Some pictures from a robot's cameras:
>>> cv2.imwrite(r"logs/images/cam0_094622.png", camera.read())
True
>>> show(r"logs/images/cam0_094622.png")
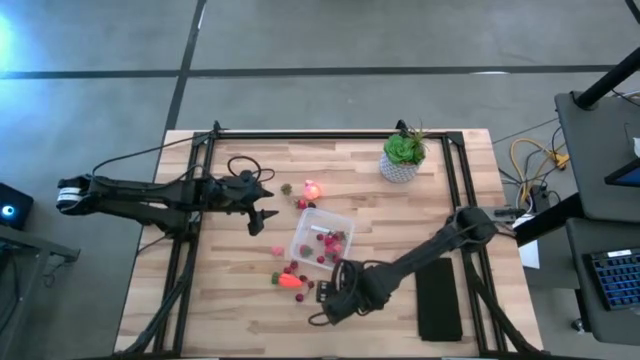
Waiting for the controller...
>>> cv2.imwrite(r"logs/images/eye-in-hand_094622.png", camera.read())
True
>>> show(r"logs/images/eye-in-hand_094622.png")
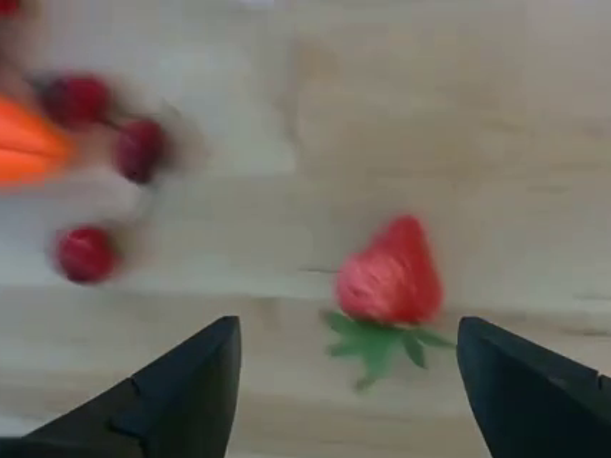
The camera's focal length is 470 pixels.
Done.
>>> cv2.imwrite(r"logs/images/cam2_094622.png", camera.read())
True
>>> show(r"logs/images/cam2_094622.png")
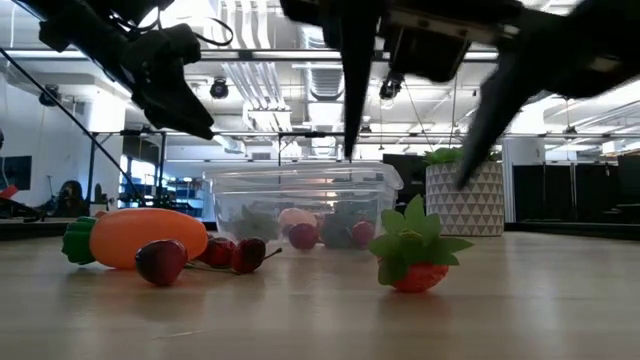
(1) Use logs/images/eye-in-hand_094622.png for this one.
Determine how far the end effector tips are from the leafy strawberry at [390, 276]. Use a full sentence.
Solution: From the end effector fingertips to the leafy strawberry at [390, 276] it is 3.4 centimetres.
